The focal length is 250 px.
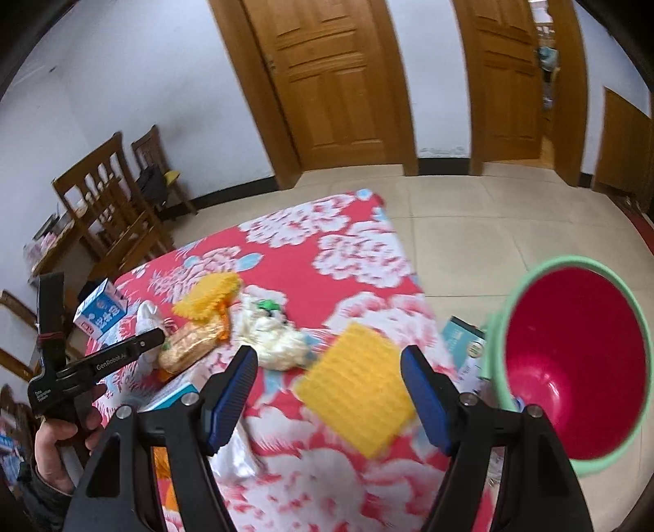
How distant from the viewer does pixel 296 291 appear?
0.263m

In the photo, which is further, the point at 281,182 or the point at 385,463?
the point at 281,182

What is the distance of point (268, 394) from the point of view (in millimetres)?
191

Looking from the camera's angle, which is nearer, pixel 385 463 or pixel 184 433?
pixel 184 433

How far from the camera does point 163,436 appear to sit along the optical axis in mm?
58

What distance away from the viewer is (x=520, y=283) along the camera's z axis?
220mm

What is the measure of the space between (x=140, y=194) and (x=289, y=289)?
1.160 metres

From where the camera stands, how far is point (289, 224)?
35.6 cm

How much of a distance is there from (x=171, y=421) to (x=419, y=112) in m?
1.597

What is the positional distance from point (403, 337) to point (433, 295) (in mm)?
747

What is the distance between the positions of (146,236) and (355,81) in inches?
60.25

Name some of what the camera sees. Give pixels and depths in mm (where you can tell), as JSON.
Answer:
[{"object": "yellow foam net", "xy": [356, 393]}, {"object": "teal box", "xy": [466, 340], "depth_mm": 441}, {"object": "bin", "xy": [572, 259]}]

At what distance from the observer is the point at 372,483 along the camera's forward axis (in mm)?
127

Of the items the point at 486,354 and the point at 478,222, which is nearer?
the point at 486,354

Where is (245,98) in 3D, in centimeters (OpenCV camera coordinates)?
(-52.6, -118.3, 121.8)

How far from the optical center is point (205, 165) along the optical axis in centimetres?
166.5

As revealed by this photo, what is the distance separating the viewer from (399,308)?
8.52 inches

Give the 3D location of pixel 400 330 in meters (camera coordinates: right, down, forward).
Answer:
(0.061, 0.039, 0.201)
